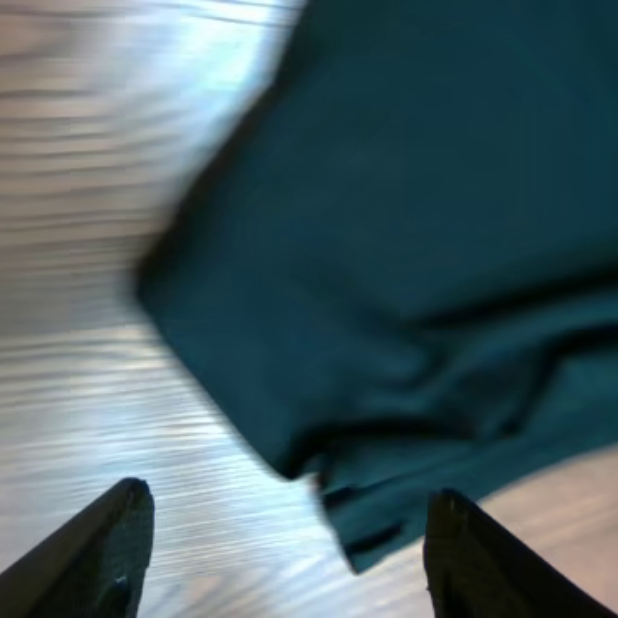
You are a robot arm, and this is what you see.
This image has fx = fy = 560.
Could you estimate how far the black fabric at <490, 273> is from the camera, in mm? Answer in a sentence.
In this image, the depth of the black fabric at <490, 273> is roughly 283 mm.

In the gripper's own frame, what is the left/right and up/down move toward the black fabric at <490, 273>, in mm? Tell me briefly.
Shift 101 mm right and 35 mm down.

